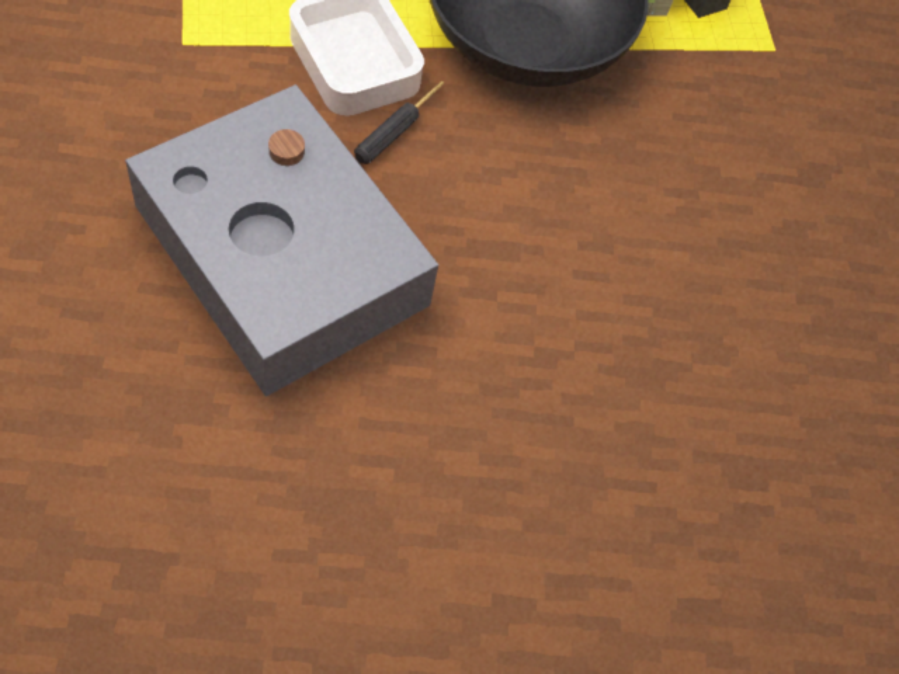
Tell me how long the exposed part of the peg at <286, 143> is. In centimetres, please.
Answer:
about 1.0 cm
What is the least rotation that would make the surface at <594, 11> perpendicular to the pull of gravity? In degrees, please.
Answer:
about 36 degrees
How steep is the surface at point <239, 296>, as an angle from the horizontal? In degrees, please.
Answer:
about 0 degrees
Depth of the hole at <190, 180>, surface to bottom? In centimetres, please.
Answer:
about 1.0 cm
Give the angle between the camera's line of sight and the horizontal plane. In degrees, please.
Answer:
about 60 degrees
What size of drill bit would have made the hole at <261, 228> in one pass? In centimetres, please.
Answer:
about 4.5 cm
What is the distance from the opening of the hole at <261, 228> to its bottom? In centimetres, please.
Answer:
about 1.6 cm
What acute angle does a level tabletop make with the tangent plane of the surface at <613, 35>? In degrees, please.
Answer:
about 46 degrees
